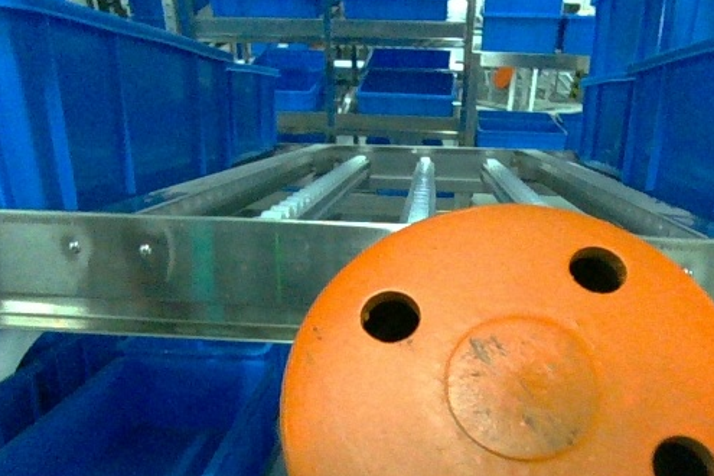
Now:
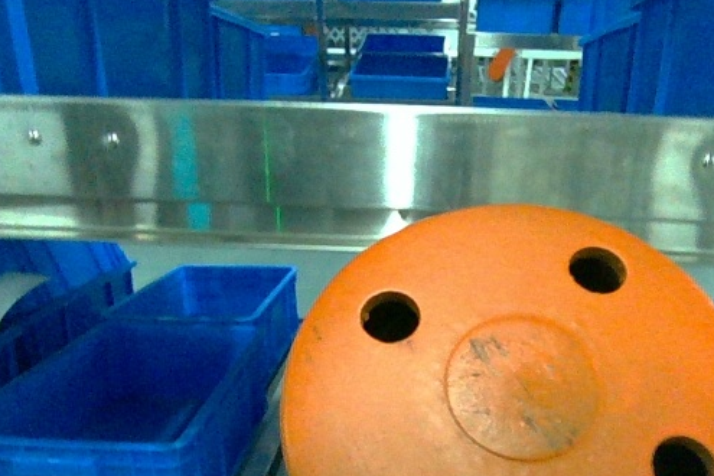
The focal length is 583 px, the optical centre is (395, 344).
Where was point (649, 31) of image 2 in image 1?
[645, 98]
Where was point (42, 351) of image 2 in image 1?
[61, 382]
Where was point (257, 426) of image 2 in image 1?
[267, 459]
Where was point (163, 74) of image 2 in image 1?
[184, 138]
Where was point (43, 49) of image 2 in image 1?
[80, 157]
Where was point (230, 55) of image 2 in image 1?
[242, 103]
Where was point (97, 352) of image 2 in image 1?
[114, 386]
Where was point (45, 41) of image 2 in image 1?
[82, 149]
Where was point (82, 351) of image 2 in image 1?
[101, 386]
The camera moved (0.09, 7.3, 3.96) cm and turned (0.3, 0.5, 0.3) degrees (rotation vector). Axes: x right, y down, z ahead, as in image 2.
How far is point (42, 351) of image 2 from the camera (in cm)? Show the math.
Match in image 1: (61, 382)
Lens distortion: small
Without the rotation = (61, 382) rotated by (-0.3, -0.5, -0.3) degrees = (54, 387)
Shift in y = 387 - 351 = 36 px
Pixels from centre = 387 - 344 = 43 px
Depth = (focal length * move down - pixels from centre * move ahead) / shift = (583 * 7.3 - 43 * 3.96) / 36 = (4255.9 - 170.28) / 36 = 4085.62 / 36 = 113.5 cm
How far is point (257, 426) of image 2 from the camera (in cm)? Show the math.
Match in image 1: (267, 459)
Lens distortion: small
Without the rotation = (267, 459) rotated by (-0.3, -0.5, -0.3) degrees = (262, 463)
Shift in y = 463 - 426 = 37 px
Pixels from centre = 463 - 344 = 119 px
Depth = (focal length * move down - pixels from centre * move ahead) / shift = (583 * 7.3 - 119 * 3.96) / 37 = (4255.9 - 471.24) / 37 = 3784.66 / 37 = 102.3 cm
